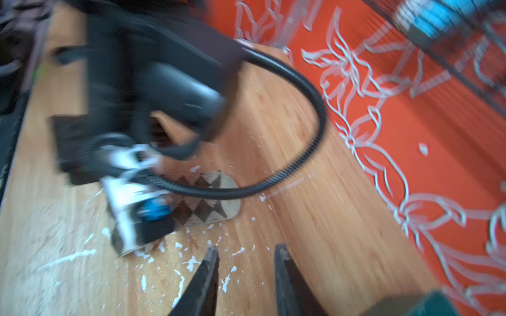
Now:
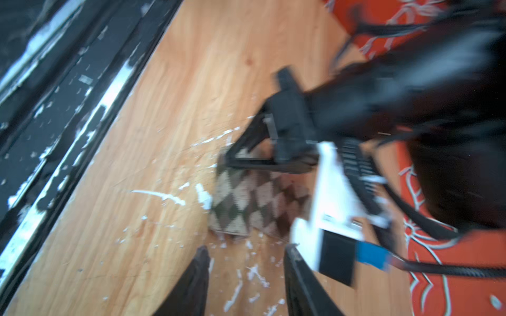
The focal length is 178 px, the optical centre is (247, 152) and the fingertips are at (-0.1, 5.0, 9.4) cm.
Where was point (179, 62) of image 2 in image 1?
[44, 151]
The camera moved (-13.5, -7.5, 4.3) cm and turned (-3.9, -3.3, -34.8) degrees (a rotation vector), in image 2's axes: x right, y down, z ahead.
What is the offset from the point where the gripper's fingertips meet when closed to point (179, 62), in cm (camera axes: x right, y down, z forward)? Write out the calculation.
Same point in image 1: (44, 151)
Lens distortion: small
Without the rotation = (44, 151) rotated by (3.9, 3.3, 34.8) degrees = (99, 31)
Parallax in x = 99 - 179 = -80 px
Pixels from centre = 99 - 247 = -148 px
Depth = (focal length × move right - pixels from centre × move ahead) / parallax = (178 × (-13.5) - (-148) × 4.3) / (-80) = (-2403 - (-636.4)) / (-80) = -1766.6 / (-80) = 22.1 cm
Right of the camera ≈ -8.3 cm
Down from the camera ≈ -10.5 cm
From the fingertips = (right, down, depth) - fingertips = (-8.3, -10.5, 22.1) - (-0.1, 5.0, 9.4) = (-8.2, -15.5, 12.7) cm
If I closed now, would that point be between the fingertips? no
